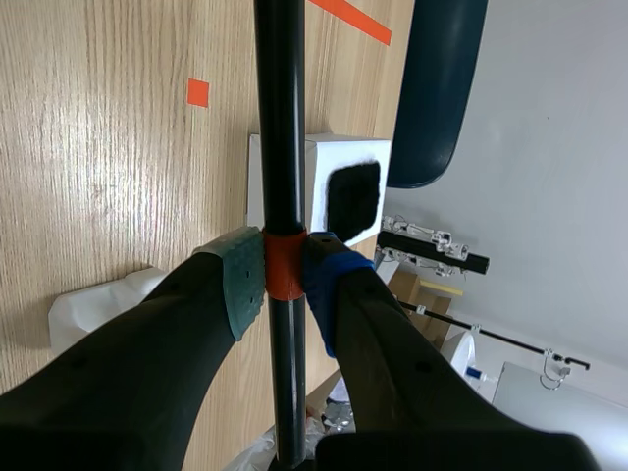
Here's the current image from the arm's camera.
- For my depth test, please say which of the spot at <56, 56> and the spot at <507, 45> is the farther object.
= spot at <507, 45>
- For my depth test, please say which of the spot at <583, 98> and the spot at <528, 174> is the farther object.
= spot at <528, 174>
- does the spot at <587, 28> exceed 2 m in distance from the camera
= no
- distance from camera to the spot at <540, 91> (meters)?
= 1.30
